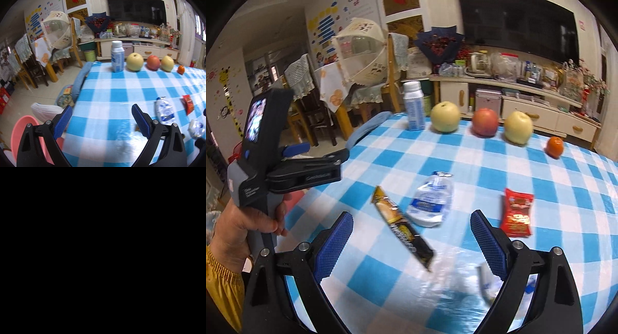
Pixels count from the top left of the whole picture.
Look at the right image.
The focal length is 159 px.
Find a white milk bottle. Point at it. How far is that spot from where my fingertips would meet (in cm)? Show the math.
Where the fingertips would meet: at (414, 213), depth ≈ 12.9 cm
White milk bottle: at (414, 105), depth ≈ 38.2 cm
Ahead = object depth − fingertip depth = 38.2 − 12.9 = 25.3 cm
Right of the fingertips ≈ 0.1 cm
Down from the fingertips ≈ -20.2 cm
Total distance = √(ahead² + right² + down²) = √(25.3² + 0.1² + (-20.2)²) = 32.4 cm
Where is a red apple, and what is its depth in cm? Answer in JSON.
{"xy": [485, 122], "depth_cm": 33.9}
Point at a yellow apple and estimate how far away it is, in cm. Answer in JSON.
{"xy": [444, 117], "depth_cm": 37.0}
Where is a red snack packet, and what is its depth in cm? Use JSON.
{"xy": [516, 211], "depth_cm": 17.8}
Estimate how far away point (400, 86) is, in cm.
142.0
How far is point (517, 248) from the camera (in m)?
0.062
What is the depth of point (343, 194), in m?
0.279
